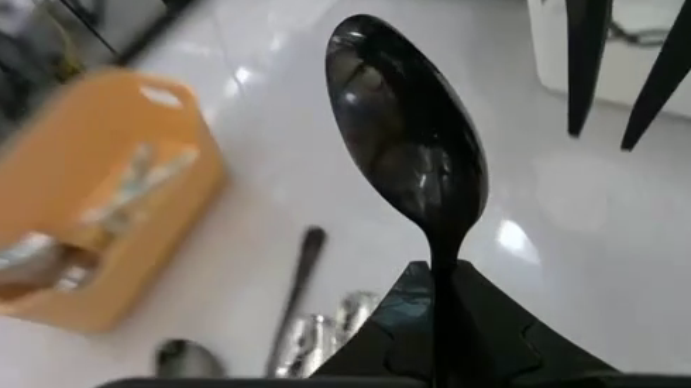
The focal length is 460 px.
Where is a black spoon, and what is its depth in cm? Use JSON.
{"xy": [404, 124], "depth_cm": 9.6}
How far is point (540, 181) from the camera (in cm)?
34.7
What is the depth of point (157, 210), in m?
0.347
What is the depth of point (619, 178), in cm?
33.4
